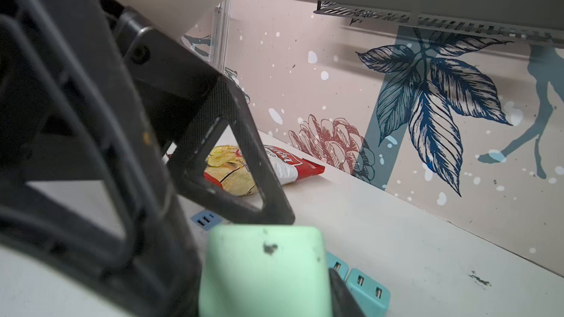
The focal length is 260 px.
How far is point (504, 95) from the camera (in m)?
0.49
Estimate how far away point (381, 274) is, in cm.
37.1
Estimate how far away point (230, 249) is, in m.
0.08
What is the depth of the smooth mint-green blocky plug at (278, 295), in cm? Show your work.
Physical size ≈ 3.9 cm
Opposite edges: (199, 295), (330, 295)
Apparent size = 330 - 199 = 131 px
Depth = focal length * physical size / apparent size = 260 * 3.9 / 131 = 7.7 cm
